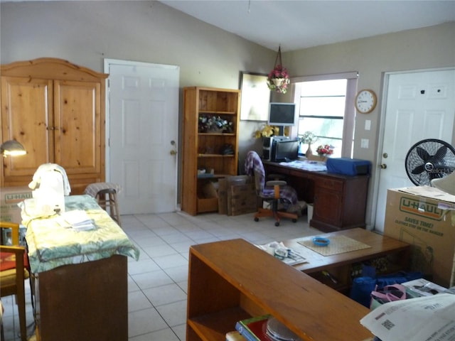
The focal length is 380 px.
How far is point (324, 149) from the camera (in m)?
5.49
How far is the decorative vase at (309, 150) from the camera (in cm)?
583.6
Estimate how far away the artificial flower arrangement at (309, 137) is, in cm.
580.9
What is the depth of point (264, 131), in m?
6.07
